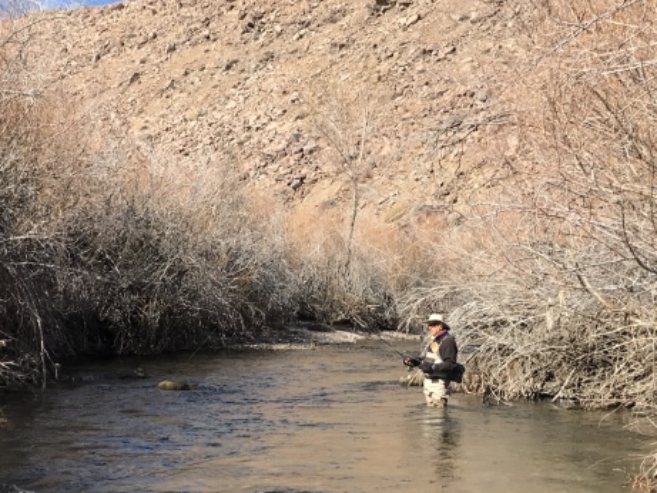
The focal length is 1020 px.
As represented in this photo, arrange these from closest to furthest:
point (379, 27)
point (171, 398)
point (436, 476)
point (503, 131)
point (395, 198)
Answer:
point (436, 476) → point (171, 398) → point (503, 131) → point (395, 198) → point (379, 27)

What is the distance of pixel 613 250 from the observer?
868 cm

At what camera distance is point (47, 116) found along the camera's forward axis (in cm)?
1567

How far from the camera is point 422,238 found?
30.8 meters

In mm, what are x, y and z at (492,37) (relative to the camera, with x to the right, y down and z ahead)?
(7010, -8879, 43874)

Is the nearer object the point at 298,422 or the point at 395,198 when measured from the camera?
the point at 298,422

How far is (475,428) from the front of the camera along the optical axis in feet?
38.0

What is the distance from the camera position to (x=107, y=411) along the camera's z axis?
12.5 meters

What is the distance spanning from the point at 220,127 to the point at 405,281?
26848mm

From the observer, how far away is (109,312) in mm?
18922

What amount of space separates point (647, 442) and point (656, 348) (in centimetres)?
224

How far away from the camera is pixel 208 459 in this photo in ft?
31.7

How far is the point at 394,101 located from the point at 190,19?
19584mm

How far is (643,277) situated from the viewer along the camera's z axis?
8106 millimetres

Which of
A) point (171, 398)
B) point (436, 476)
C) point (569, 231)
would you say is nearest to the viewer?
point (436, 476)

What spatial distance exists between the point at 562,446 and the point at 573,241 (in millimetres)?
2179

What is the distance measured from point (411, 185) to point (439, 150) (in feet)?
7.35

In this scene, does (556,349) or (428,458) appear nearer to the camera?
(428,458)

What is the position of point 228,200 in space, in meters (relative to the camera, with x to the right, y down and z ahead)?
(-2.35, -1.08, 24.24)

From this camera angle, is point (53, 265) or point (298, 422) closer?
point (298, 422)

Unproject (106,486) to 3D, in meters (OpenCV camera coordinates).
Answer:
(-1.86, 2.01, 8.44)

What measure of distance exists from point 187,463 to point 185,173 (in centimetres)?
1472

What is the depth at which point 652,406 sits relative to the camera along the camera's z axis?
9.65 m
